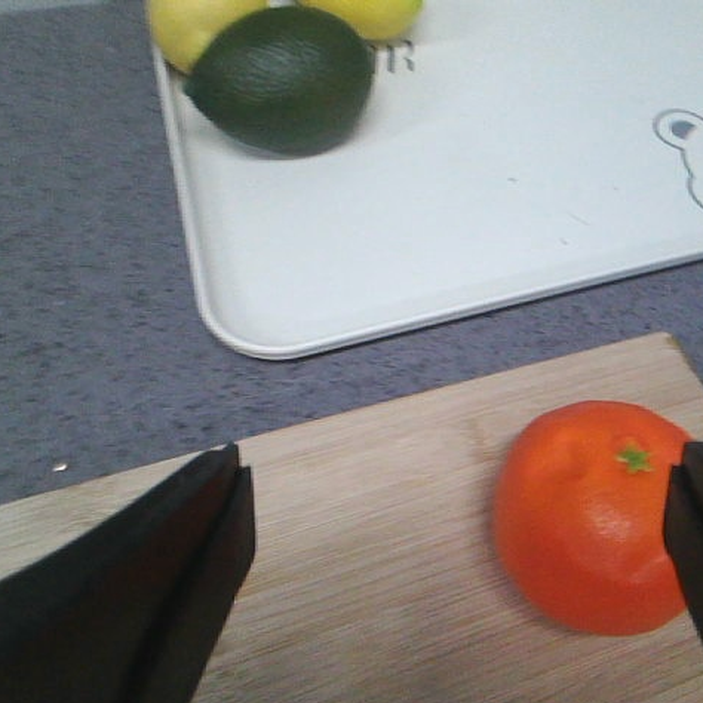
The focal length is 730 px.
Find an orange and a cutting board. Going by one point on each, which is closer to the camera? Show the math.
Orange: at (580, 497), depth ~ 20.9 cm
Cutting board: at (375, 604), depth ~ 23.8 cm
Comparison: 20.9 < 23.8
Closer to the camera: orange
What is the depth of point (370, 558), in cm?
24.6
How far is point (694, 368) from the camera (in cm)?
30.7
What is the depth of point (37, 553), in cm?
23.1
